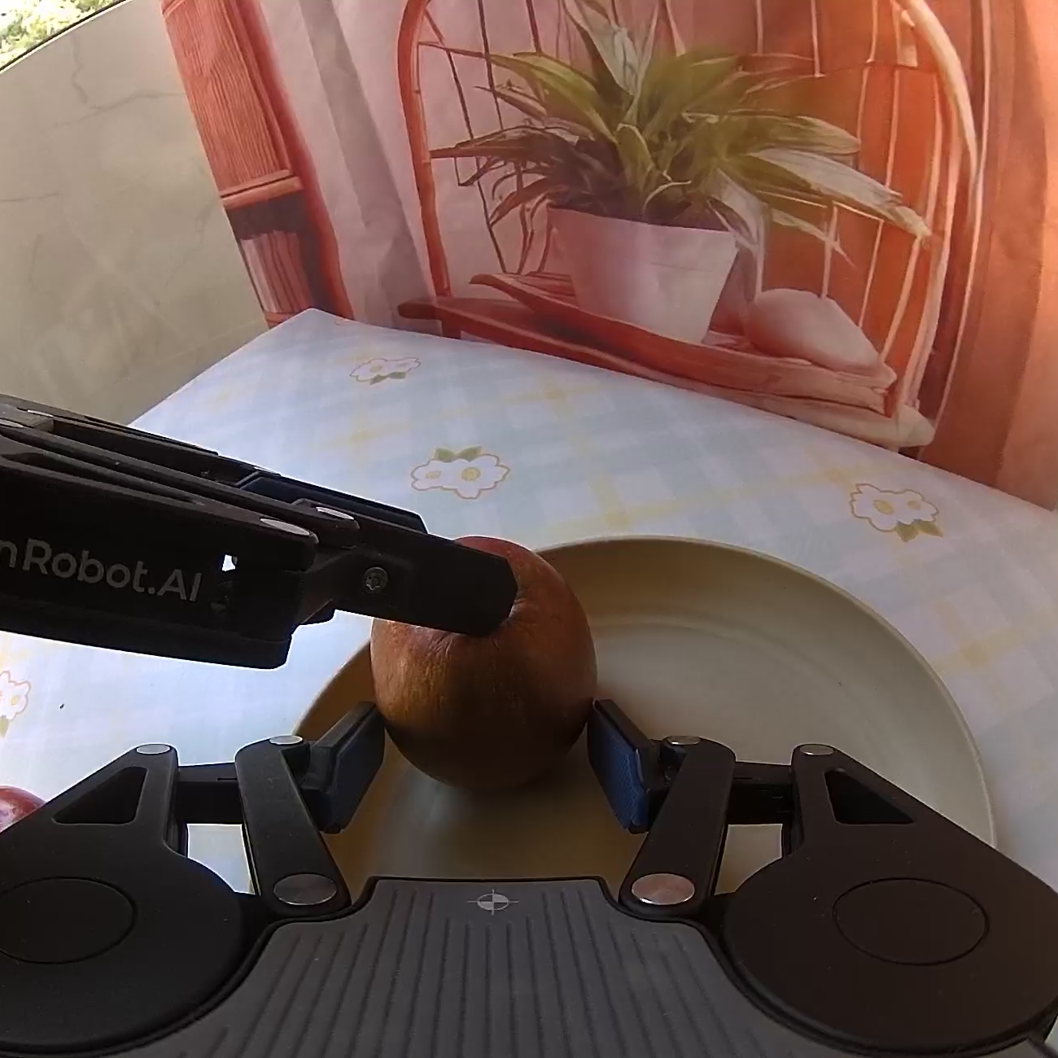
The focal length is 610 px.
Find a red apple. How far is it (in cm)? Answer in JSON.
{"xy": [483, 714], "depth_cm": 11.8}
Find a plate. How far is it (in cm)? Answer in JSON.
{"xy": [737, 648], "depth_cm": 17.9}
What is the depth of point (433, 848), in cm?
15.7
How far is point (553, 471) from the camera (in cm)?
27.2
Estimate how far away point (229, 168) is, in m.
0.517
